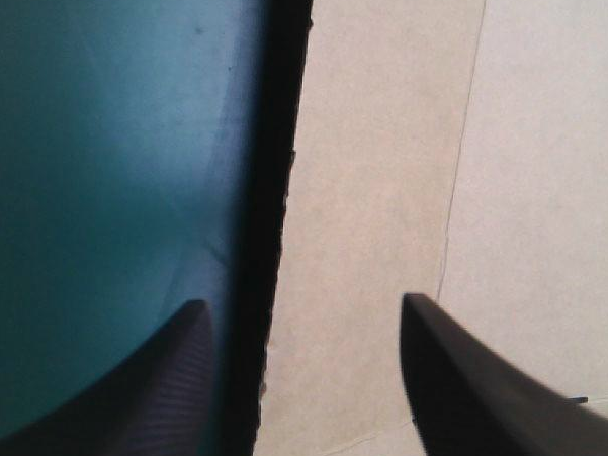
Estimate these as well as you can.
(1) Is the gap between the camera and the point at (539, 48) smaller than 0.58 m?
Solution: Yes.
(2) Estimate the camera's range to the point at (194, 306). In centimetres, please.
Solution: The point at (194, 306) lies at roughly 11 cm from the camera.
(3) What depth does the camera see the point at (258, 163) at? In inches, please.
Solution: The distance from the camera to the point at (258, 163) is 8 in.
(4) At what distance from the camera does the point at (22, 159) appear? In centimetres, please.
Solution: Looking through the camera, the point at (22, 159) is about 17 cm away.
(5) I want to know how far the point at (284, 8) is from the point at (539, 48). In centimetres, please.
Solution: The 3D distance between the point at (284, 8) and the point at (539, 48) comes to 13 cm.
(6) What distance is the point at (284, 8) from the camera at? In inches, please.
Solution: The depth of the point at (284, 8) is 8 in.
